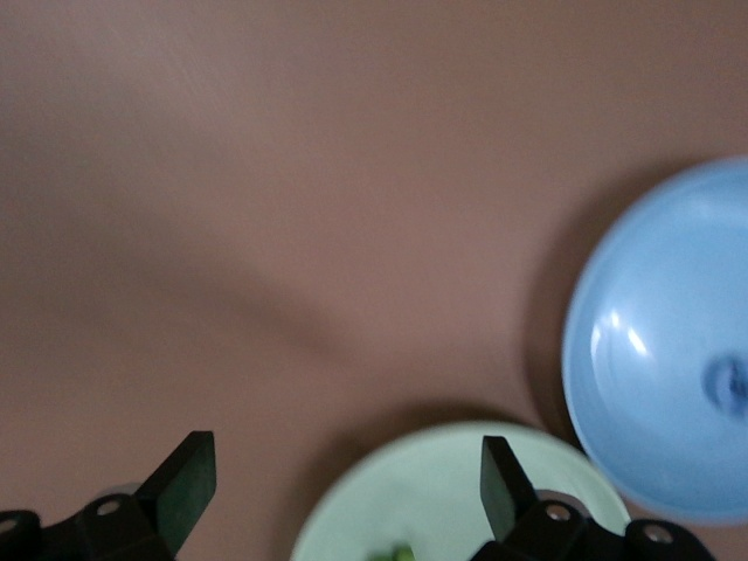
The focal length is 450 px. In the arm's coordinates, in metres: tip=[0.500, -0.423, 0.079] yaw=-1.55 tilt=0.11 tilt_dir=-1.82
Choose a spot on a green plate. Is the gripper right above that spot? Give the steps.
Green plate: at (411, 493)
Going straight down, the gripper lands at: (342, 379)
Offset right in the picture: about 0.039 m
Offset up in the picture: about -0.069 m
Picture right, in the arm's axes = (cos(yaw), sin(yaw)) = (cos(-1.55), sin(-1.55)) = (0.021, -1.000)
Picture up, in the arm's axes = (-sin(yaw), cos(yaw)) = (1.000, 0.021)
Move = offset right * picture right + offset up * picture up = 0.039 * (0.021, -1.000) + (-0.069) * (1.000, 0.021) = (-0.068, -0.040) m
New position = tip + move = (0.500, -0.423) + (-0.068, -0.040) = (0.432, -0.463) m
Length of the move = sqrt((-0.068)^2 + (-0.040)^2) = 0.079 m
Lined up (within 0.02 m)? 0.079 >= 0.02, so no
